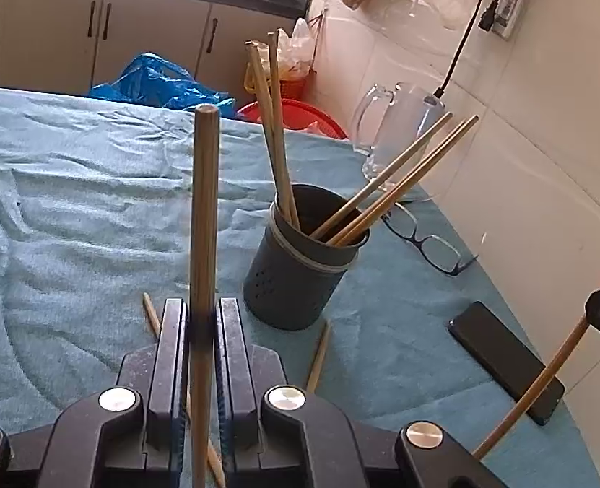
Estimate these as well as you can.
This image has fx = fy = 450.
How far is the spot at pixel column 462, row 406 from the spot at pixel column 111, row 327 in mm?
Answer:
about 318 millimeters
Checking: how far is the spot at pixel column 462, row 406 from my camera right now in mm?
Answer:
about 382 millimeters
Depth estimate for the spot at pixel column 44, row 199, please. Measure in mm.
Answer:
about 383 millimeters
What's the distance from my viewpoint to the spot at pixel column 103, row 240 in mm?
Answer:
about 376 millimeters
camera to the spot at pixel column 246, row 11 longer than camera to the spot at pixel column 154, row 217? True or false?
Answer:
true
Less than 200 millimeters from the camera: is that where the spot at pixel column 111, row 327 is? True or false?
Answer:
false
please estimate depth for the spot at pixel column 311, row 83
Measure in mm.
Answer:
about 1379 millimeters
